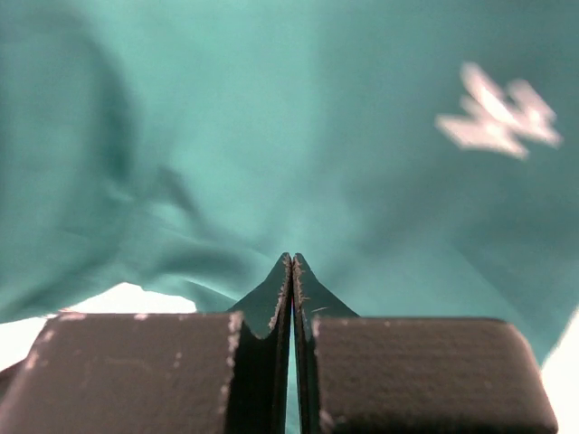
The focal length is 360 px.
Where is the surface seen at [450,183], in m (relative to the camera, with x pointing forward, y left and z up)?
(0.171, -0.076, 0.015)

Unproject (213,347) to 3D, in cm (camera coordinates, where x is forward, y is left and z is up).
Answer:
(3.3, 0.8, -1.2)

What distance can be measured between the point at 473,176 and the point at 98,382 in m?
0.173

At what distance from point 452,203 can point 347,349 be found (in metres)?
0.162

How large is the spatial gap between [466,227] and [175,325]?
17.3 centimetres

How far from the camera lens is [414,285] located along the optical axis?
20.2 cm

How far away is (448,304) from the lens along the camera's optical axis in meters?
0.197

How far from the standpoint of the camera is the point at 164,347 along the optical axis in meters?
0.033

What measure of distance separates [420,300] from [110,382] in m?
0.197

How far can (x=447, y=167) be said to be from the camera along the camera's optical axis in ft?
0.556

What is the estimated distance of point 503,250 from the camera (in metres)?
0.175

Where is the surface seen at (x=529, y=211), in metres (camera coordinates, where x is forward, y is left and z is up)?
(0.162, -0.108, 0.002)

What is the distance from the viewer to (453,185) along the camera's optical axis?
171 mm

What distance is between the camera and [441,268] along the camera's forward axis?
0.633 ft

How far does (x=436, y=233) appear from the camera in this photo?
0.606 feet

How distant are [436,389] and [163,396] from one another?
2.3 cm

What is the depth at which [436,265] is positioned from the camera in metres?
0.193
